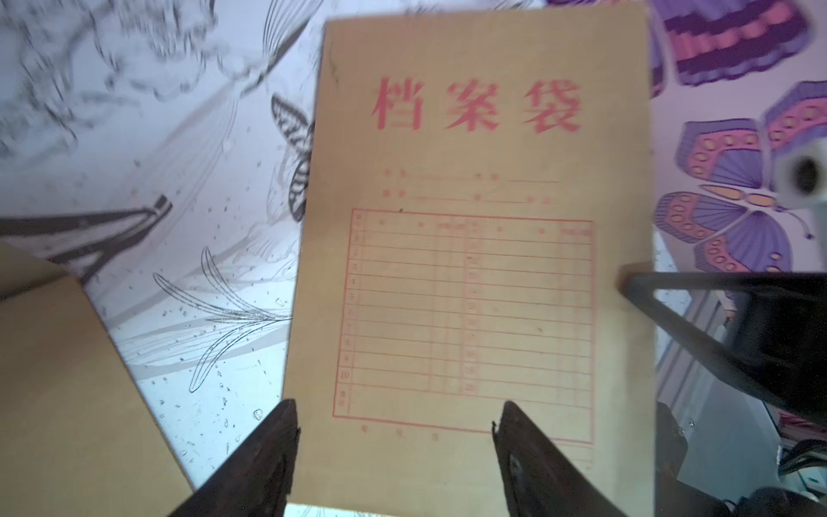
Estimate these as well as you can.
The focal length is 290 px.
1. What planar nudge makes the fingers point straight at the brown paper file bag @ (480, 194)?
A: 2.3in to the right, then 1.1in down B: 2.3in to the right, then 1.1in up C: 2.3in to the left, then 1.1in down D: 2.3in to the left, then 1.1in up
B: 2.3in to the right, then 1.1in up
2. Compute the distance along the gripper's forward axis from the finger tips to the brown paper file bag @ (480, 194).
A: 5.7in B: 2.6in
A: 5.7in
